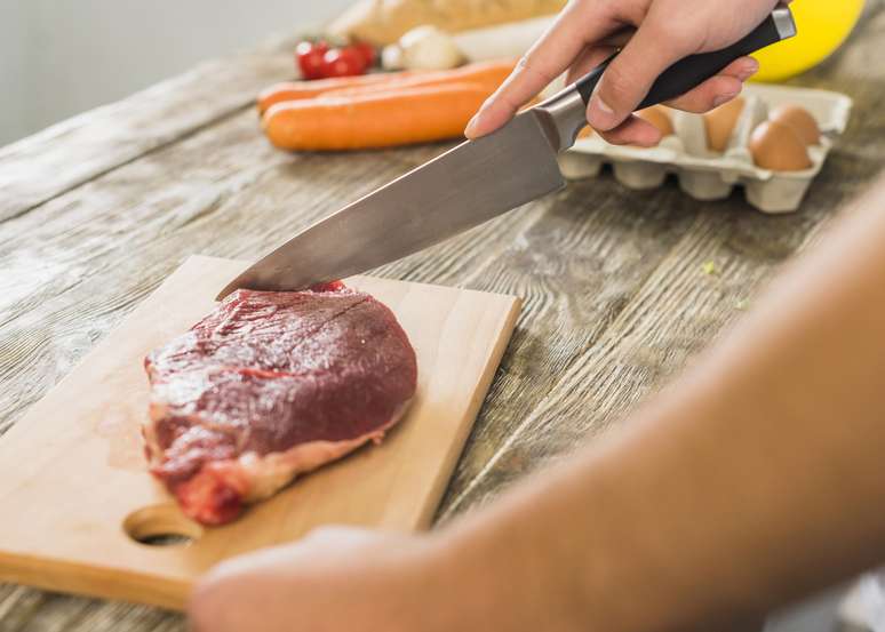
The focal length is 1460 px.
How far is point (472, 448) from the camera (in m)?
0.731
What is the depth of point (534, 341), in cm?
80.8
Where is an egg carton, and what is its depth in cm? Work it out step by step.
Location: (724, 165)
Opposite edges: (564, 174), (843, 130)
Size in the image = sqrt((843 - 564)**2 + (174 - 130)**2) = 282 px
True size ~ 18.4 cm
Depth = focal length * true size / size in the image = 1460 * 18.4 / 282 = 95.3 cm
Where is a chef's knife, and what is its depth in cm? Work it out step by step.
Location: (470, 181)
Opposite edges: (218, 295), (790, 16)
Size in the image = sqrt((790 - 218)**2 + (295 - 16)**2) = 636 px
True size ~ 34.1 cm
Depth = focal length * true size / size in the image = 1460 * 34.1 / 636 = 78.3 cm
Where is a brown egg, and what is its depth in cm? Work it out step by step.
Location: (779, 148)
Opposite edges: (752, 134), (811, 165)
Size in the image = sqrt((811 - 752)**2 + (165 - 134)**2) = 67 px
True size ~ 4.1 cm
Depth = focal length * true size / size in the image = 1460 * 4.1 / 67 = 89.3 cm
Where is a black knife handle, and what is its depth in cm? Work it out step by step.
Location: (701, 63)
Opposite edges: (584, 104), (795, 29)
Size in the image = sqrt((795 - 584)**2 + (104 - 29)**2) = 224 px
True size ~ 12.5 cm
Depth = focal length * true size / size in the image = 1460 * 12.5 / 224 = 81.5 cm
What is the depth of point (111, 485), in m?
0.687
